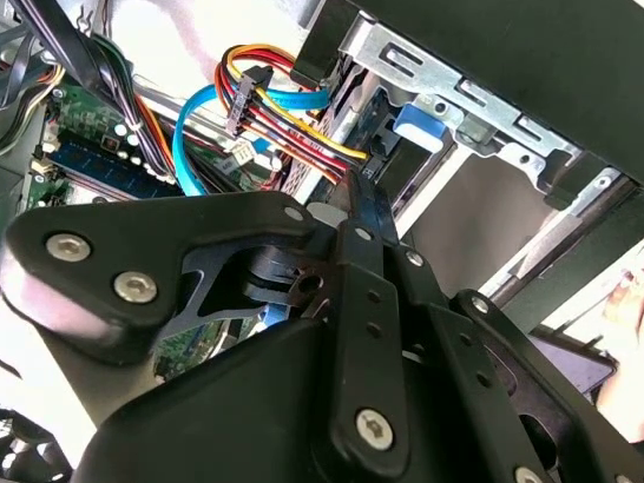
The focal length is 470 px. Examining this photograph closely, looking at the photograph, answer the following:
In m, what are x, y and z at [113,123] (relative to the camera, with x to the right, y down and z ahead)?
(-0.139, -0.079, 0.309)

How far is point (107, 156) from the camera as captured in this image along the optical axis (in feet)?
1.033

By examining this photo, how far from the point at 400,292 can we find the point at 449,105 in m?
0.068

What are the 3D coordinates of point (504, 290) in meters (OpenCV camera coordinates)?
(0.070, 0.019, 0.179)

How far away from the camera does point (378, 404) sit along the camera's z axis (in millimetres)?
68

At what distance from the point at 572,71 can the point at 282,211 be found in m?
0.088

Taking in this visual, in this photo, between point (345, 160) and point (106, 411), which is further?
point (345, 160)

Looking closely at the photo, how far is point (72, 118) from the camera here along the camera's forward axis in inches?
12.11

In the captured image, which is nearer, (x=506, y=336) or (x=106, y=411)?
(x=106, y=411)

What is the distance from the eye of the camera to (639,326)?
0.381m

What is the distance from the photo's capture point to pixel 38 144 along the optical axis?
0.319 meters

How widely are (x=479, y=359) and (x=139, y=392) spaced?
0.061m

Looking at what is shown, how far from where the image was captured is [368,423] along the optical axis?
6.5cm

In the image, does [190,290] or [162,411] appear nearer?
[162,411]

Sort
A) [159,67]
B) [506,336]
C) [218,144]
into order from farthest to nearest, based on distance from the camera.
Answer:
[218,144] > [159,67] > [506,336]

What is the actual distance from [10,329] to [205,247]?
3.4 centimetres

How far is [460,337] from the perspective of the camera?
0.095m

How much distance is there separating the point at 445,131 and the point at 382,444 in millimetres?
116

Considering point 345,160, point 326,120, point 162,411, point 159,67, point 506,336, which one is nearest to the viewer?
point 162,411

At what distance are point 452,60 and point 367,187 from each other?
0.047m

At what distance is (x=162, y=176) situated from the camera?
29.9 centimetres

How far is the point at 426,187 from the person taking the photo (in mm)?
171

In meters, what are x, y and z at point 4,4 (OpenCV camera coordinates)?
(-0.186, -0.139, 0.269)
